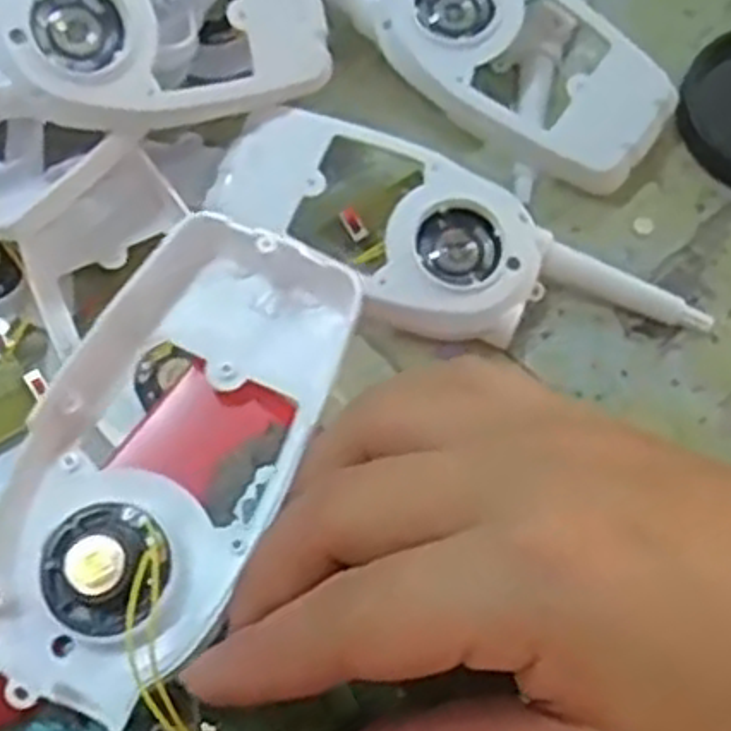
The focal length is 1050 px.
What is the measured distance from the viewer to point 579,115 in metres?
0.360

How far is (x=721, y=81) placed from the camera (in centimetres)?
37.6

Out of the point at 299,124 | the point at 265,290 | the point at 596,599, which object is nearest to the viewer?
the point at 596,599

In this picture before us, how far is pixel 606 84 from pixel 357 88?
0.307ft

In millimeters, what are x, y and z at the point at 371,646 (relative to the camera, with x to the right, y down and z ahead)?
(1, 48, 177)

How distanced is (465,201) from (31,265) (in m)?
0.141

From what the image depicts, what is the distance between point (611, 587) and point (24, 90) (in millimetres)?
235

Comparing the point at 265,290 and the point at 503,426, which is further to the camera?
the point at 265,290

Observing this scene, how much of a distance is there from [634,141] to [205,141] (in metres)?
0.152

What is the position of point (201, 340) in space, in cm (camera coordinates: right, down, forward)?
(-3.9, -0.6, 24.9)

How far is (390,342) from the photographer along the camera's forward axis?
0.351 metres

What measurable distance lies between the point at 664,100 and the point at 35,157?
0.217 metres

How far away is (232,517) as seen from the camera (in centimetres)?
23.7

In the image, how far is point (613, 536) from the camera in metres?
0.168

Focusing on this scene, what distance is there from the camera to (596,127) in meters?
0.359

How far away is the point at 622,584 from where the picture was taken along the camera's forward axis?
16.5 cm

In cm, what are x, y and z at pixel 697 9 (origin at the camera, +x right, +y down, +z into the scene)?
(12.7, -13.6, 40.4)

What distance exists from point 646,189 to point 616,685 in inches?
9.52

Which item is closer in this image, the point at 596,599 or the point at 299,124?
the point at 596,599

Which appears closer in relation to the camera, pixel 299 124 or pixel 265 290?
pixel 265 290

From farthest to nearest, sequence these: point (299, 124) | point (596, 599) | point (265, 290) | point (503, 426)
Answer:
point (299, 124)
point (265, 290)
point (503, 426)
point (596, 599)

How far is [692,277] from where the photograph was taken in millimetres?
359

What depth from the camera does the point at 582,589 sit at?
0.541 ft
